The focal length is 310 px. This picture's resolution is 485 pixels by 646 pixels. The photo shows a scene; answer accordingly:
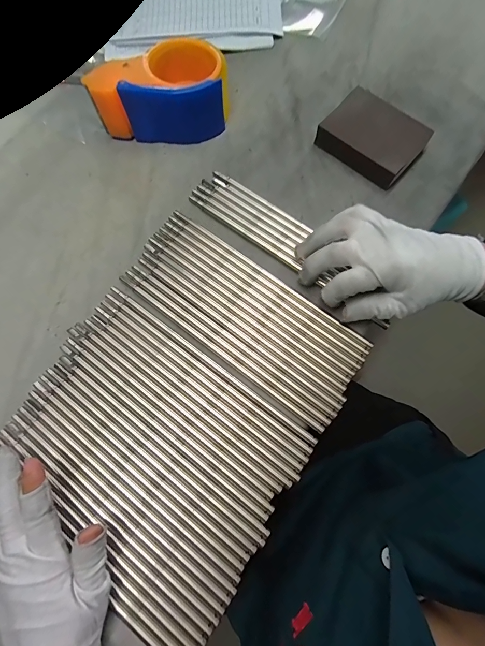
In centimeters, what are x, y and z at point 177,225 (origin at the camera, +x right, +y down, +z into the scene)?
(-6.7, -10.1, 32.1)

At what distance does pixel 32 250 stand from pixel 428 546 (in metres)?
0.412

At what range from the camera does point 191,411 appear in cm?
27.2

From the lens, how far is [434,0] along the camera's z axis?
0.393 meters

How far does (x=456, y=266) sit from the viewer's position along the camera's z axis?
0.802ft

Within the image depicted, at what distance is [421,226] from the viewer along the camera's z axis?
321 mm

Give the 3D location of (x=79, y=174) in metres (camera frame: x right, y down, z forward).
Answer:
(-0.185, -0.168, 0.350)

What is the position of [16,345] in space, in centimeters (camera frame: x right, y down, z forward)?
(-21.7, 2.2, 29.7)

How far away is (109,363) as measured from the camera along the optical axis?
0.943 feet

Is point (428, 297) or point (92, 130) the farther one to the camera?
point (92, 130)

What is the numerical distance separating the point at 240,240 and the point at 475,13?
17.39 inches

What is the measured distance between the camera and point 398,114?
0.317 m

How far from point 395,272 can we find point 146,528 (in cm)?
28.5

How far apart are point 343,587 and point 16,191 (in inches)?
18.46

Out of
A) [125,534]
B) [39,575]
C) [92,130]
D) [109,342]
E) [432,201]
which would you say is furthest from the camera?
[92,130]

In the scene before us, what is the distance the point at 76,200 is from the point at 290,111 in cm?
26.1

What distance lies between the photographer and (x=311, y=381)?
0.900 feet

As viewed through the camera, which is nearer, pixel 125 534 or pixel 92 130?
pixel 125 534

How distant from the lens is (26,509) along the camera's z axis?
222mm

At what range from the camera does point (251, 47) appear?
379 millimetres

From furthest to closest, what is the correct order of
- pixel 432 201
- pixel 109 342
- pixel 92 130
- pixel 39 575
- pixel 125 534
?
pixel 92 130 → pixel 432 201 → pixel 109 342 → pixel 125 534 → pixel 39 575

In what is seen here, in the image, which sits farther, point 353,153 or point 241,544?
point 353,153

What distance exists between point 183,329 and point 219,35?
14.80 inches
